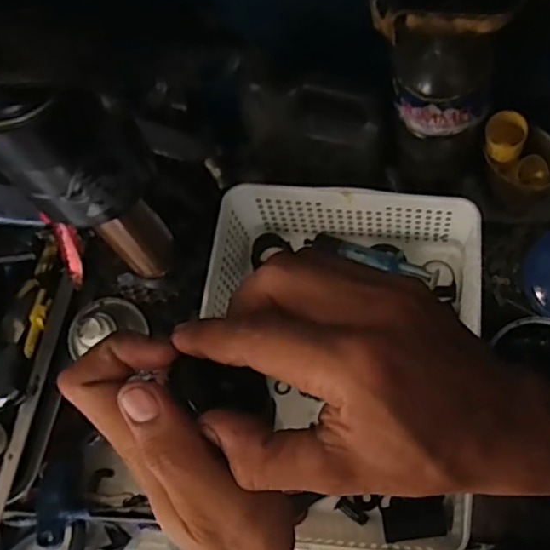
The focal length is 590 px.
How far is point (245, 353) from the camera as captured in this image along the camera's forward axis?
22.7 centimetres

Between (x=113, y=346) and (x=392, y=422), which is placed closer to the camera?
(x=392, y=422)

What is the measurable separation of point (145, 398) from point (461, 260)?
1.464ft

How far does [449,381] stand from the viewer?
0.691 ft

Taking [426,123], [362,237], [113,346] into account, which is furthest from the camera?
[362,237]

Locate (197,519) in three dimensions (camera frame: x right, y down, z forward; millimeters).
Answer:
(-30, 100, 233)

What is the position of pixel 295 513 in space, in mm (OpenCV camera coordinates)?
(10, 109, 255)

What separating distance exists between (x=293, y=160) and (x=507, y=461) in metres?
0.424

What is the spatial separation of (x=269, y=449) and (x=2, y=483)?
40.2 cm

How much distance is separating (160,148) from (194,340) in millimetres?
406

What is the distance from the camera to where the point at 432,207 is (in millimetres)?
567

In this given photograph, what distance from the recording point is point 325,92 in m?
0.521

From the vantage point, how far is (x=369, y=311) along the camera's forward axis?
21.6 centimetres

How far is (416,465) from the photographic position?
208 mm

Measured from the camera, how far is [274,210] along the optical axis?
622mm

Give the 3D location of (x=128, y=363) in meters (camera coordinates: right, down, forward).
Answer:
(-0.059, 0.040, 0.262)

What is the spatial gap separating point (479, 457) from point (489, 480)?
0.050 ft

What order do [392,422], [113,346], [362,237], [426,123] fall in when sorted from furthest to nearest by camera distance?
[362,237]
[426,123]
[113,346]
[392,422]

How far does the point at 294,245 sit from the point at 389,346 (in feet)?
1.477

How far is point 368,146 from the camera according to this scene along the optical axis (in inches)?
21.42

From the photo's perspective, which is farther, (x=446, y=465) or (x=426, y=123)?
(x=426, y=123)

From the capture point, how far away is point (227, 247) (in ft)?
1.967

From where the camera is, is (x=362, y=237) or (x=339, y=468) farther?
(x=362, y=237)
